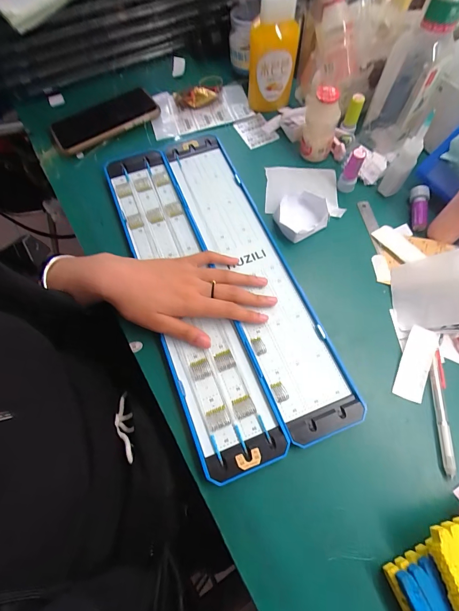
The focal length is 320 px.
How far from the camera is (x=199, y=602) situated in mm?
369

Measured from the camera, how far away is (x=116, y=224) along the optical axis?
432 mm

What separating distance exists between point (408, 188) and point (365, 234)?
99 millimetres

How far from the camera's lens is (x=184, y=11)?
49.8 centimetres

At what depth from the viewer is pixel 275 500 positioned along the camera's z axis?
0.311 meters

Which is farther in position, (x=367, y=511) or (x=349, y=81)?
(x=349, y=81)

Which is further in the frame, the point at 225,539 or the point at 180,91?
the point at 180,91

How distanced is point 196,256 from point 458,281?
0.292m

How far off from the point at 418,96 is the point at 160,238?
387 mm

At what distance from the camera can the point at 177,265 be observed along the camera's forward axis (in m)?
0.379

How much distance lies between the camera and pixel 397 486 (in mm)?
314

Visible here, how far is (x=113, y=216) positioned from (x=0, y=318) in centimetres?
20.5

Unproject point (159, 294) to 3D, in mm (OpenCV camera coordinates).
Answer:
(-77, -13, 347)

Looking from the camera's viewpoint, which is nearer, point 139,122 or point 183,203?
point 183,203

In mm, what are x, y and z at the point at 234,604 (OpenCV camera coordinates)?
(6, 360, 381)

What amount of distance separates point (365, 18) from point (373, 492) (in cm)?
57.2

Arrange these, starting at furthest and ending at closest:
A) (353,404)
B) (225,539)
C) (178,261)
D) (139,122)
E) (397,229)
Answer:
1. (139,122)
2. (397,229)
3. (178,261)
4. (353,404)
5. (225,539)

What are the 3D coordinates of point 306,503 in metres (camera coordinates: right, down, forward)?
(0.075, 0.194, 0.311)

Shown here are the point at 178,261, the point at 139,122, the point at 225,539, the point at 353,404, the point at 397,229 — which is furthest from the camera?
the point at 139,122

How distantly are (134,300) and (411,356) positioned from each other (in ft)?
1.027

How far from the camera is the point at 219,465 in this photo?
0.311 meters

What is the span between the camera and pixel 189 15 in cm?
50.6

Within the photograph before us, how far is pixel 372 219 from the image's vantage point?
1.458 feet
